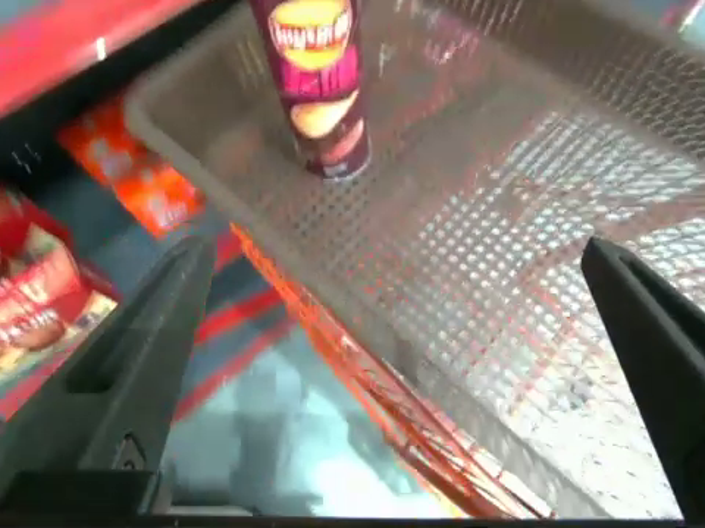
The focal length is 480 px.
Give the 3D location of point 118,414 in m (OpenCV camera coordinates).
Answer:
(-0.035, 0.022, 0.072)

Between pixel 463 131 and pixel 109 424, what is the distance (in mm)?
426

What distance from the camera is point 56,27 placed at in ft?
1.110

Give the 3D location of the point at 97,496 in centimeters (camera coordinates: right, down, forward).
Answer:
(-3.1, 2.9, 6.0)

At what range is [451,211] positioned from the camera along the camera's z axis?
0.418 meters

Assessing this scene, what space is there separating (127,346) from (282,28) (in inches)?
9.27

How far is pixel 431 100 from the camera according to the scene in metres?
0.454

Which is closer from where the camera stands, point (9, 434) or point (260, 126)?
point (9, 434)

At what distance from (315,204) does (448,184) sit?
120 mm

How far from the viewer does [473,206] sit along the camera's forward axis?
1.372 feet

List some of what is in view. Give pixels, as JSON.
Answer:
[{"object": "cart basket", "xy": [605, 175]}]

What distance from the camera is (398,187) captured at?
42.8 cm

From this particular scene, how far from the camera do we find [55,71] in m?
0.333

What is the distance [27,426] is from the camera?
6.8cm

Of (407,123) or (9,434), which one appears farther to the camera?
(407,123)

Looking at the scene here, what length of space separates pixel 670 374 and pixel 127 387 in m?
0.093

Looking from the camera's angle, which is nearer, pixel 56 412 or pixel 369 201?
pixel 56 412

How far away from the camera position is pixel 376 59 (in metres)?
0.471
